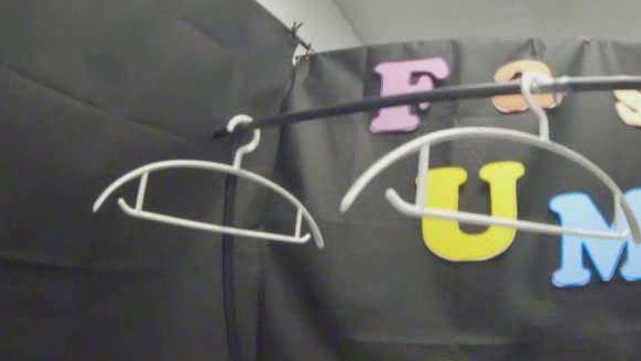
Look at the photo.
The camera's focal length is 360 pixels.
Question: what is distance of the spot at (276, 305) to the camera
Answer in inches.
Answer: 42.2 inches

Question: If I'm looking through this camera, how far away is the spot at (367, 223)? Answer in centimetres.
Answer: 105.0 centimetres

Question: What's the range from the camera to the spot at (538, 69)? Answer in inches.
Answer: 39.6 inches

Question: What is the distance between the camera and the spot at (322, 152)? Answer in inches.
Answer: 49.0 inches

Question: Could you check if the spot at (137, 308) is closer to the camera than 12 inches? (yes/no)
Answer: no

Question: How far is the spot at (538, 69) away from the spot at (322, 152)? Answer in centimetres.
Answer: 84.3 centimetres

